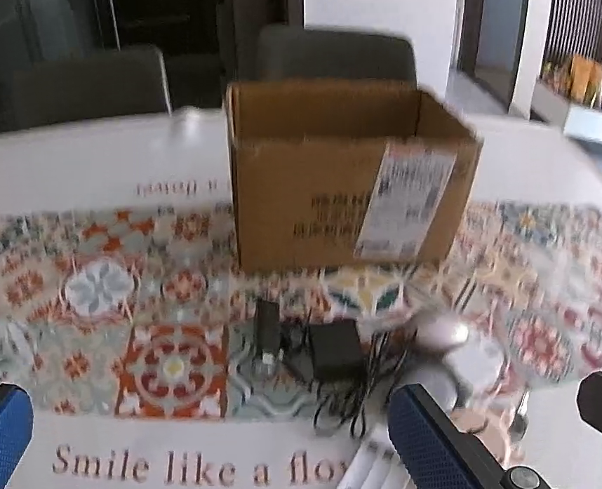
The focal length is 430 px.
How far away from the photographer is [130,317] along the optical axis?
1.288 feet

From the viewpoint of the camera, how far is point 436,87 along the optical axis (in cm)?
165.5

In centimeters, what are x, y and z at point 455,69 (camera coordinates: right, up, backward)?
(148.8, 159.3, -360.4)

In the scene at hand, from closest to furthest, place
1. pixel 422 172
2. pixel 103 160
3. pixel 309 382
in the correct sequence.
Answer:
pixel 309 382 → pixel 422 172 → pixel 103 160

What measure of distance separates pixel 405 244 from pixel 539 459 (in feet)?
0.832

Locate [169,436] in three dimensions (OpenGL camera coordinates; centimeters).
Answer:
(-9.9, -15.2, -30.5)

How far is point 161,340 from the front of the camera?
0.375m

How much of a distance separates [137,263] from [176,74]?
2920mm

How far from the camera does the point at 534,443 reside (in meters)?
0.314

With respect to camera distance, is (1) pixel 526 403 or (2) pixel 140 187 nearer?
(1) pixel 526 403

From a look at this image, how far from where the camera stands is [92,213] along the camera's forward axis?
20.37 inches

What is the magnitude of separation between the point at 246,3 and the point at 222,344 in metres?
1.586

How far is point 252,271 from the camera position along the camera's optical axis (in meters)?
0.445

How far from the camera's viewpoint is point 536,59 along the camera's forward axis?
2.418m

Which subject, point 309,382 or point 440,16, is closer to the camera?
point 309,382

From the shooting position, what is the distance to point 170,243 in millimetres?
480

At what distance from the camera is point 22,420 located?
0.289ft

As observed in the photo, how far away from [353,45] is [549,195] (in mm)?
532

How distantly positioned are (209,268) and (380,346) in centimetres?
19.7

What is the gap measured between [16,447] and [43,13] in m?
1.840

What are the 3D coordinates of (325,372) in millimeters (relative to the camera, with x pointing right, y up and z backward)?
(23, -103, -343)

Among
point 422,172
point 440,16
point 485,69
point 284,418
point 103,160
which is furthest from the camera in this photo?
point 485,69

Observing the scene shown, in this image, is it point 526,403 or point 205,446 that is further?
point 526,403
